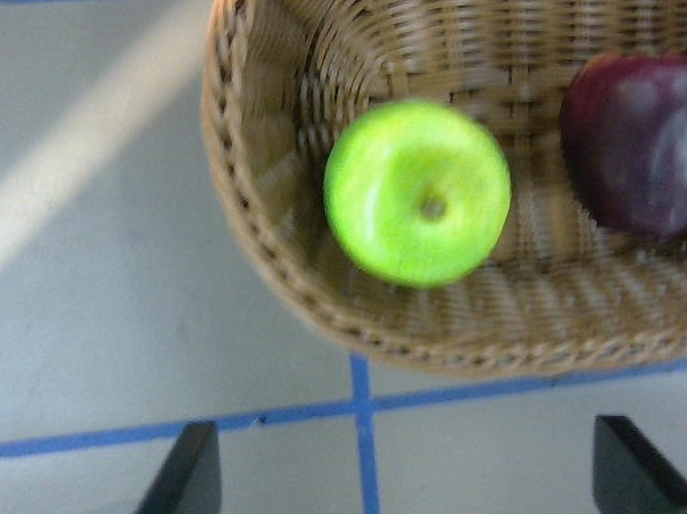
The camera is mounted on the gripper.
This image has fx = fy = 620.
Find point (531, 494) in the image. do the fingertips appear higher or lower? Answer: In the image, the fingertips appear higher than point (531, 494).
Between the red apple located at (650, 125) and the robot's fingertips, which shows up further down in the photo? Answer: In the photo, the robot's fingertips appear further down.
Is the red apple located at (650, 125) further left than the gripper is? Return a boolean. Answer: false
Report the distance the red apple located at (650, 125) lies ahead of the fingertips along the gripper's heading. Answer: About 11.1 cm, forward only.
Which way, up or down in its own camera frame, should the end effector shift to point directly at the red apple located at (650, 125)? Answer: It's up.
